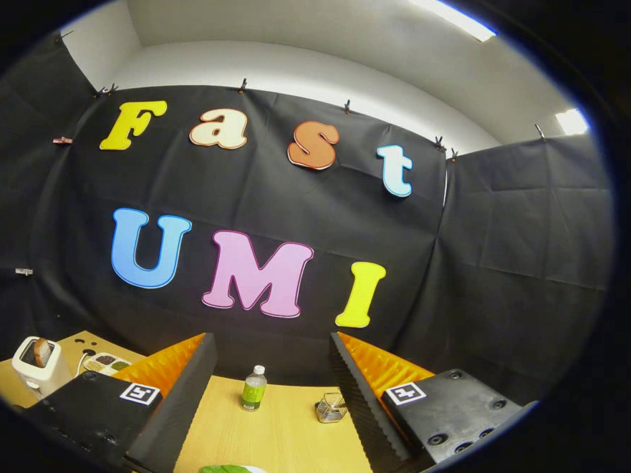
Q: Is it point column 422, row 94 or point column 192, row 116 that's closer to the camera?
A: point column 192, row 116
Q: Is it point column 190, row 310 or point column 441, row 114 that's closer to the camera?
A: point column 190, row 310
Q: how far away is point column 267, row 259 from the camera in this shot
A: 80.4 cm
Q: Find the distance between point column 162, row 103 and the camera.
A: 75.2 cm
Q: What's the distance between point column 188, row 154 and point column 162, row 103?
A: 40.9 cm
